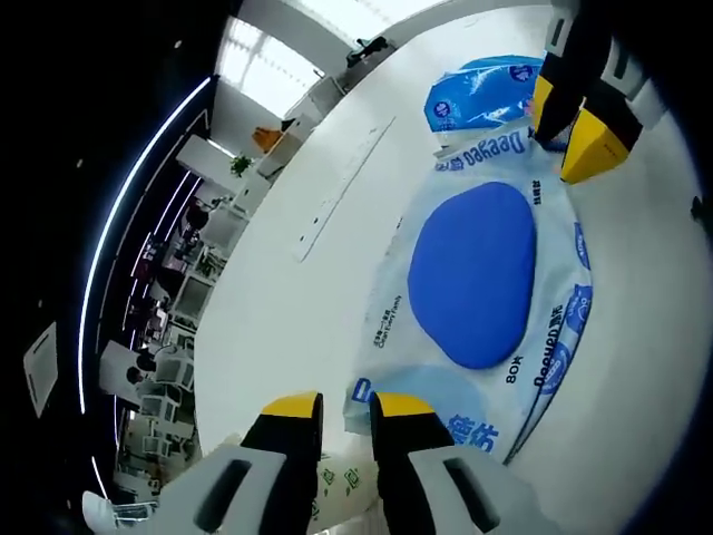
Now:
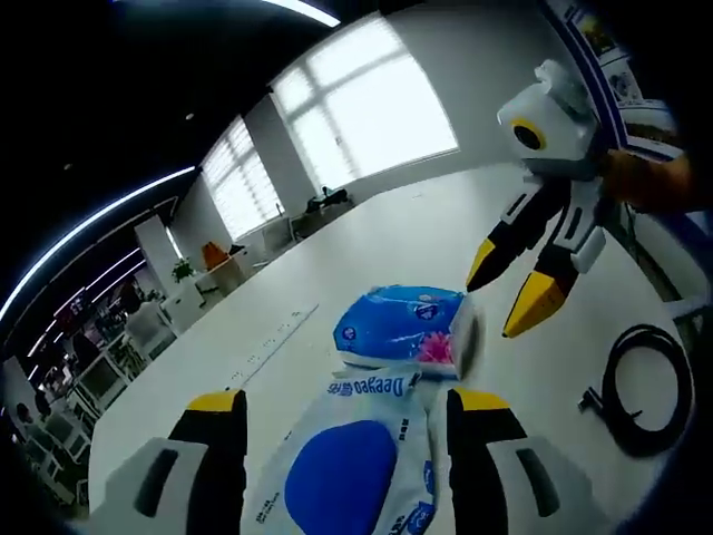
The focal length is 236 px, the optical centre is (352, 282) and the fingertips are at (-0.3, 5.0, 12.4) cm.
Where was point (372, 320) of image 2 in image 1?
[464, 90]
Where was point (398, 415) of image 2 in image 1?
[525, 177]
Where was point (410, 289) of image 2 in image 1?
[492, 59]
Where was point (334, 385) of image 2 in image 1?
[440, 164]
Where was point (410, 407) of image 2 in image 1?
[537, 165]
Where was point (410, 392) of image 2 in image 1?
[532, 146]
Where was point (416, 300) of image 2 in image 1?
[504, 64]
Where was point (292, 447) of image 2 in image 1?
[408, 235]
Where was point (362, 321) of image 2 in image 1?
[453, 93]
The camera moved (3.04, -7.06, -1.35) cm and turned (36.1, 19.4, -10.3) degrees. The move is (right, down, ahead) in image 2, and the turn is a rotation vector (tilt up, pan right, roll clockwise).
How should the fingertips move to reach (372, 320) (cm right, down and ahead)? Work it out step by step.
Same point in image 1: (464, 90)
Lens distortion: too large to triangulate
Estimated depth ≈ 23.4 cm
Right of the camera = (x - centre x) · depth / focal length = (372 - 352) · 23.4 / 236 = 2.0 cm
Down from the camera = (y - centre y) · depth / focal length = (320 - 282) · 23.4 / 236 = 3.8 cm
From the fingertips = (right, down, depth) - fingertips = (2.0, 3.8, 23.4) - (-0.3, 5.0, 12.4) = (2.3, -1.2, 11.0) cm
Is that point where the fingertips would close? no
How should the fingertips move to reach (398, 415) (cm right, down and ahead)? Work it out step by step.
Same point in image 1: (525, 177)
Lens distortion: too large to triangulate
Estimated depth ≈ 16.2 cm
Right of the camera ≈ 3.6 cm
Down from the camera ≈ 10.4 cm
From the fingertips = (right, down, depth) - fingertips = (3.6, 10.4, 16.2) - (-0.3, 5.0, 12.4) = (3.9, 5.4, 3.8) cm
Is that point where the fingertips would close? no
